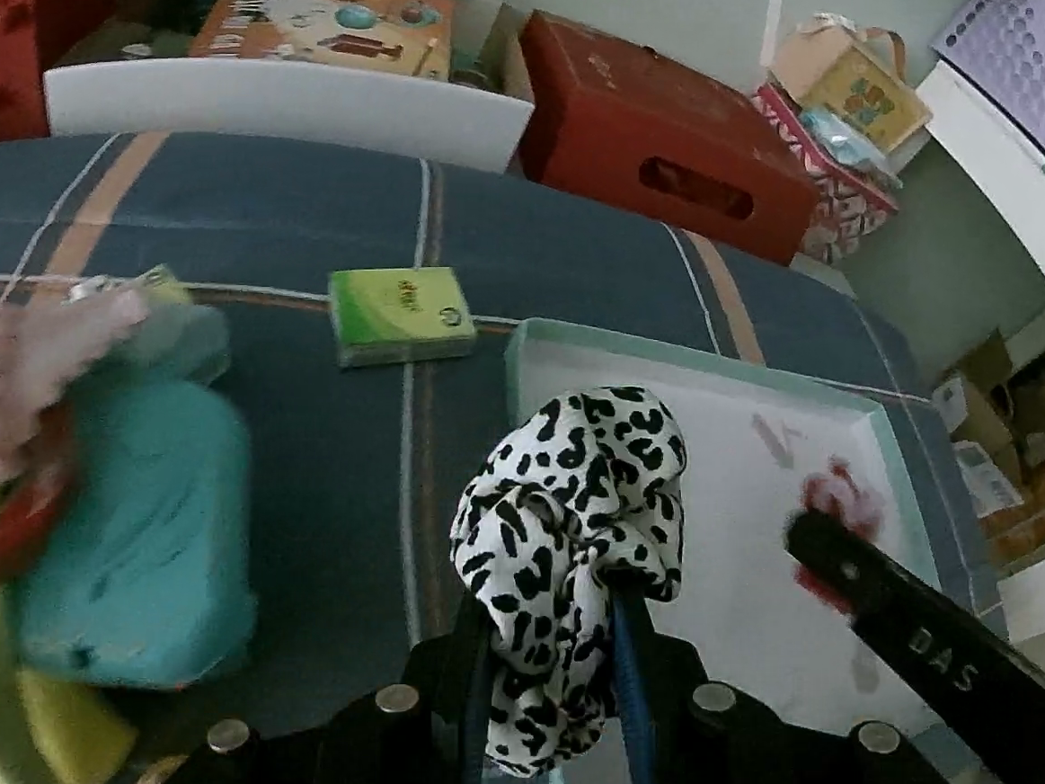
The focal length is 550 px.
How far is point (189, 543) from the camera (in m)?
0.112
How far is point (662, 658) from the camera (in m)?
0.087
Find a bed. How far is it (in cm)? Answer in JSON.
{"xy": [334, 520], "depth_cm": 21.0}
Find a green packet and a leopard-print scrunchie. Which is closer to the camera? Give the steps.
Green packet: at (402, 317), depth ≈ 24.3 cm
Leopard-print scrunchie: at (572, 520), depth ≈ 11.0 cm
Comparison: 11.0 < 24.3
Closer to the camera: leopard-print scrunchie
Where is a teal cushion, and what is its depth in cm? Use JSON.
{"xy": [137, 538], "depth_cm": 10.5}
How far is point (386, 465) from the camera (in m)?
0.230
